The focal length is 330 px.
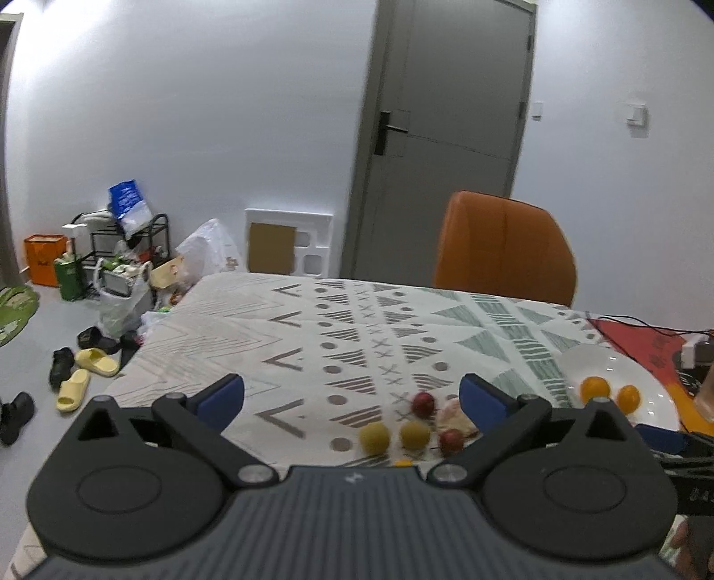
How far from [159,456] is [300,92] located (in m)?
1.71

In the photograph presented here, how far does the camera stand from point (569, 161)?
1.16 m

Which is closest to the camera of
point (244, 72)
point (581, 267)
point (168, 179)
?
point (581, 267)

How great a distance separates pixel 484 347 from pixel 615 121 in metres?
1.18

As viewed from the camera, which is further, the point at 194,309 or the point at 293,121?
the point at 293,121

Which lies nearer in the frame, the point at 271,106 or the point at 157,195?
the point at 271,106

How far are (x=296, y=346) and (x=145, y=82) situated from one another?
1.86 m

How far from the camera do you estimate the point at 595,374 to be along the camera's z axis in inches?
14.28

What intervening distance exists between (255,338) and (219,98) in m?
1.56

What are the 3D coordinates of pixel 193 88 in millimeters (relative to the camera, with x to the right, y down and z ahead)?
(-828, -1088, 1320)

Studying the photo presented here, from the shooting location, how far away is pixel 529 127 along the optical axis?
1.43 m

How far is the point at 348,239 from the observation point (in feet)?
5.73

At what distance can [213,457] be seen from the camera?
0.06 m

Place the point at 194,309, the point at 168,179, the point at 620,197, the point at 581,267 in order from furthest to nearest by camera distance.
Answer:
1. the point at 168,179
2. the point at 581,267
3. the point at 620,197
4. the point at 194,309

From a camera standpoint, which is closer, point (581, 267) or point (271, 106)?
point (581, 267)

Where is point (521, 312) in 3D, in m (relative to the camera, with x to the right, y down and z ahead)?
(0.292, 0.023, 0.532)

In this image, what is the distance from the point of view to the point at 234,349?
352 millimetres

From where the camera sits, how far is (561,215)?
124.6cm

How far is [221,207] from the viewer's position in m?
1.62

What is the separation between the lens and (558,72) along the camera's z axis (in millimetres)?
1115

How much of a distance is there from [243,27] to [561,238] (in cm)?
170.9

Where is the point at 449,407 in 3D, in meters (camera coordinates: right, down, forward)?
(0.090, 0.102, 0.295)

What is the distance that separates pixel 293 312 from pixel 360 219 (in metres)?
1.34
